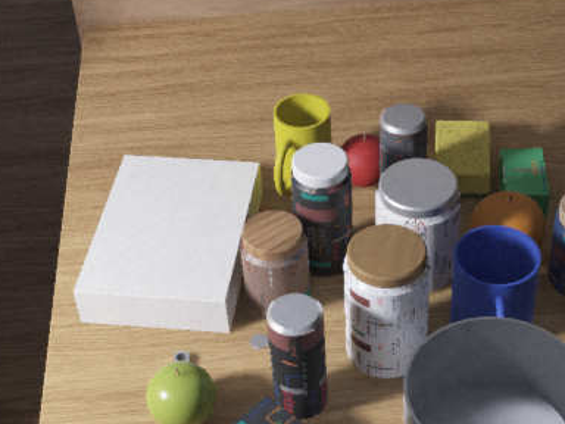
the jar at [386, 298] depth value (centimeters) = 111.4
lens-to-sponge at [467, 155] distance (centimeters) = 139.1
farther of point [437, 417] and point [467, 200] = point [467, 200]
